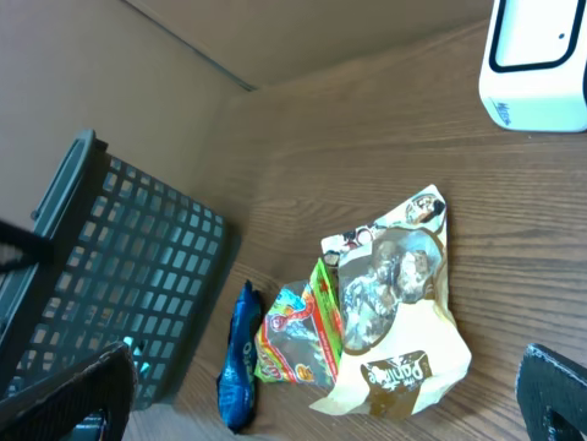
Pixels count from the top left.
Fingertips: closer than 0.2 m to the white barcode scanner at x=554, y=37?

no

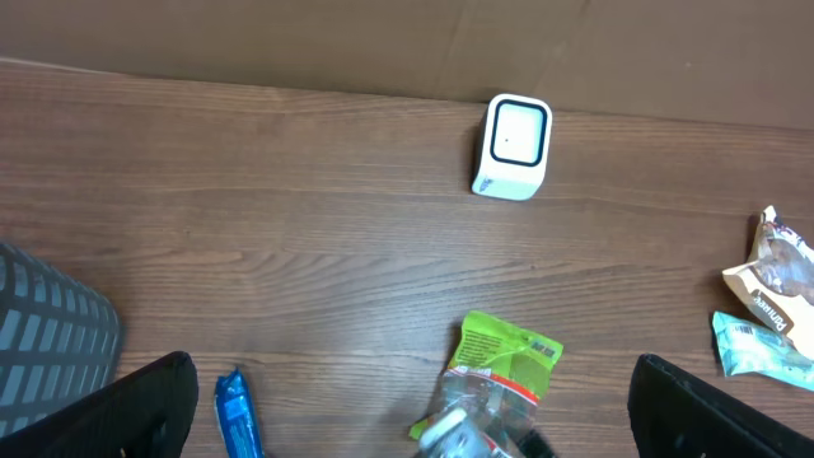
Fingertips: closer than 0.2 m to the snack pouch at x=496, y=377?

no

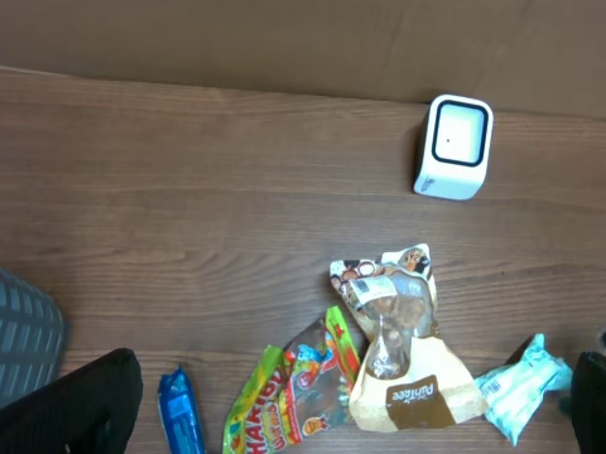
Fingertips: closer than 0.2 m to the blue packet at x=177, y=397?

no

